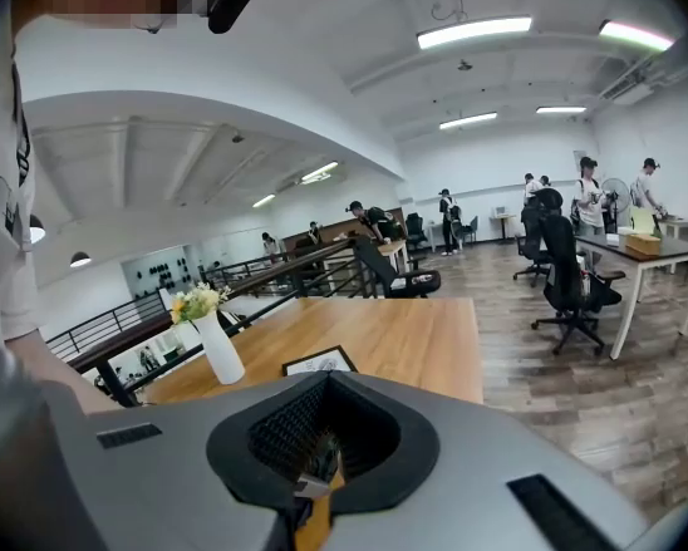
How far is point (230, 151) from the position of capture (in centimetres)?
329.4

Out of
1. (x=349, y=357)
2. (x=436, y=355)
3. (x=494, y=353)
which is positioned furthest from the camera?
(x=494, y=353)

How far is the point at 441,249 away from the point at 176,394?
19.353 ft

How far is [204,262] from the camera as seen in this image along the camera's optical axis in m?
5.416

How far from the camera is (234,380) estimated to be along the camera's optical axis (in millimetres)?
534

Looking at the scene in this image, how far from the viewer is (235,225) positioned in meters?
5.683

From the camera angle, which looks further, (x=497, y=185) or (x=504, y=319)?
(x=497, y=185)

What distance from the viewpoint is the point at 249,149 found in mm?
3513

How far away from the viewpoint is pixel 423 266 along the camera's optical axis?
410.8 centimetres

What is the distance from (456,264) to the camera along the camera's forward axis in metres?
3.691

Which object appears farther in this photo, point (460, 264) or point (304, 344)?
point (460, 264)

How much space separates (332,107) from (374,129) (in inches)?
65.14

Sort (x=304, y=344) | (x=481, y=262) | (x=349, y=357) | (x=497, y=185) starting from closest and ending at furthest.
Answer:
(x=349, y=357) → (x=304, y=344) → (x=481, y=262) → (x=497, y=185)

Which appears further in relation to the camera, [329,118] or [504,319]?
[329,118]

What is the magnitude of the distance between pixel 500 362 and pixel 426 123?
16.876 feet

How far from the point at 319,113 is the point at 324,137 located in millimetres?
332

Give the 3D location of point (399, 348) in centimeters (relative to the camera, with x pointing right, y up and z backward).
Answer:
(17.3, -22.4, -55.4)

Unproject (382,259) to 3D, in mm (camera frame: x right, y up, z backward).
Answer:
(449, 191, -2203)

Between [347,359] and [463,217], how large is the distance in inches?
224.48

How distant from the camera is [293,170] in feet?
16.664

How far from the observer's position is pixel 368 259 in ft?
6.629

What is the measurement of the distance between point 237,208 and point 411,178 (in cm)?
557.5

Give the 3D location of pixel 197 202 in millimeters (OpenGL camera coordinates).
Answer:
(-4916, 2486, -5205)
